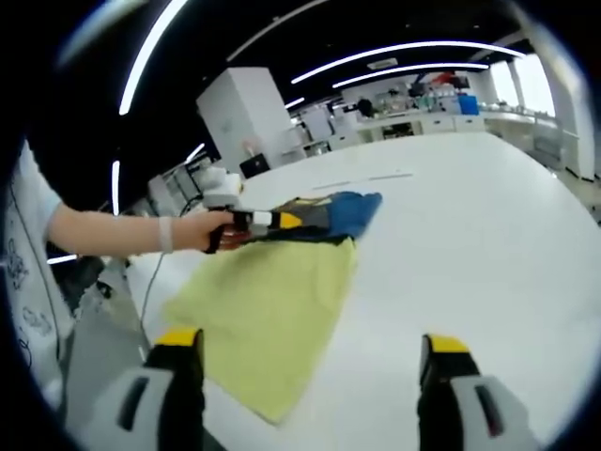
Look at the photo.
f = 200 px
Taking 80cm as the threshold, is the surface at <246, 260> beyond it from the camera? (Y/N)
N

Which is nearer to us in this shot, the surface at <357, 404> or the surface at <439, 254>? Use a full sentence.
Of the surface at <357, 404> and the surface at <439, 254>, the shallower in depth is the surface at <357, 404>.

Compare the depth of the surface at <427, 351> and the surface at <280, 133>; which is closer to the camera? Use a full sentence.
Checking the surface at <427, 351> against the surface at <280, 133>, the one with less depth is the surface at <427, 351>.

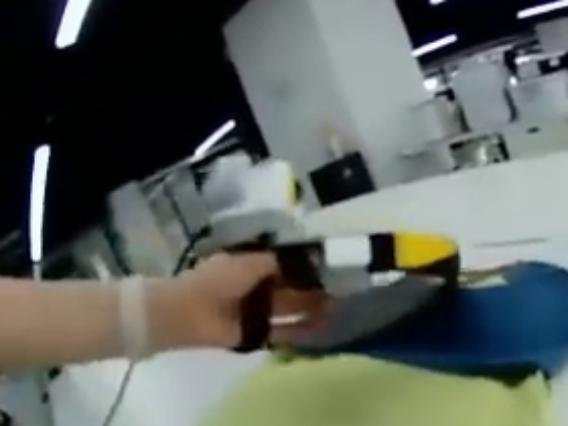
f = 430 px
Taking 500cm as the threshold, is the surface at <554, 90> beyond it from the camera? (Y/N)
N

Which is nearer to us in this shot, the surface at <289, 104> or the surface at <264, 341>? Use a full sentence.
Of the surface at <289, 104> and the surface at <264, 341>, the shallower in depth is the surface at <264, 341>.

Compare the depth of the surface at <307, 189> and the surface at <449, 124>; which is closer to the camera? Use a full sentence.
Checking the surface at <307, 189> against the surface at <449, 124>, the one with less depth is the surface at <449, 124>.

